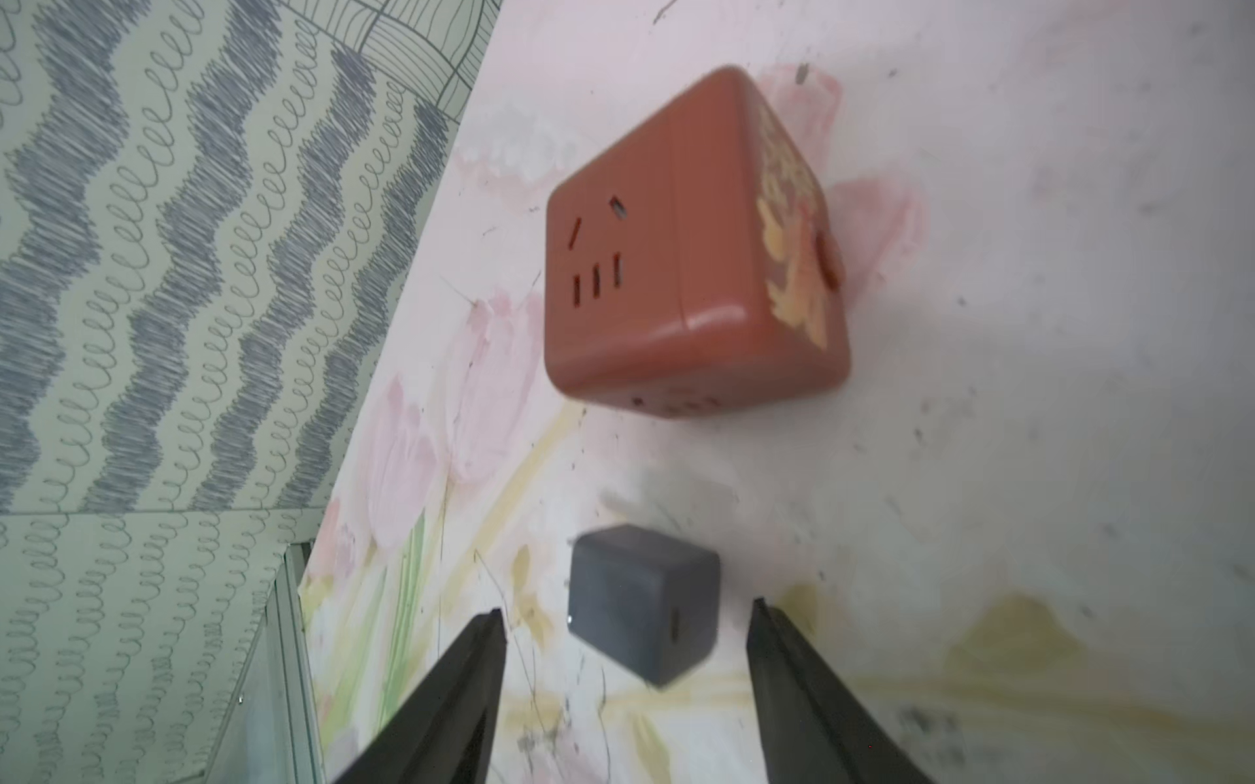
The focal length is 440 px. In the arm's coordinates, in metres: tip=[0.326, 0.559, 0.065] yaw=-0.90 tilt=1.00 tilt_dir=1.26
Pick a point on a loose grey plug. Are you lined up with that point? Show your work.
Loose grey plug: at (644, 604)
Where the gripper would land, going straight down: (672, 622)
Error right in the image ≈ -0.007 m
Error up in the image ≈ 0.004 m
Image right, in the arm's axes = (cos(yaw), sin(yaw)) = (cos(-0.90), sin(-0.90)) = (0.622, -0.783)
Image up, in the arm's axes = (-sin(yaw), cos(yaw)) = (0.783, 0.622)
Move = error right × image right + error up × image up = -0.007 × (0.622, -0.783) + 0.004 × (0.783, 0.622) = (-0.001, 0.008) m
Target = tip + move = (0.326, 0.559) + (-0.001, 0.008) = (0.325, 0.567) m
Distance to move = √((-0.001)² + 0.008²) = 0.008 m
Lined up (within 0.02 m)? 0.008 < 0.02, so yes
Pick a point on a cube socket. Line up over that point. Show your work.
Cube socket: at (693, 243)
Where the gripper would land, going straight down: (672, 622)
Error right in the image ≈ 0.032 m
Error up in the image ≈ 0.068 m
Image right, in the arm's axes = (cos(yaw), sin(yaw)) = (cos(-0.90), sin(-0.90)) = (0.622, -0.783)
Image up, in the arm's axes = (-sin(yaw), cos(yaw)) = (0.783, 0.622)
Move = error right × image right + error up × image up = 0.032 × (0.622, -0.783) + 0.068 × (0.783, 0.622) = (0.073, 0.017) m
Target = tip + move = (0.326, 0.559) + (0.073, 0.017) = (0.399, 0.576) m
Distance to move = √(0.073² + 0.017²) = 0.075 m
Already lined up (within 0.02 m)? 0.075 ≥ 0.02, so no
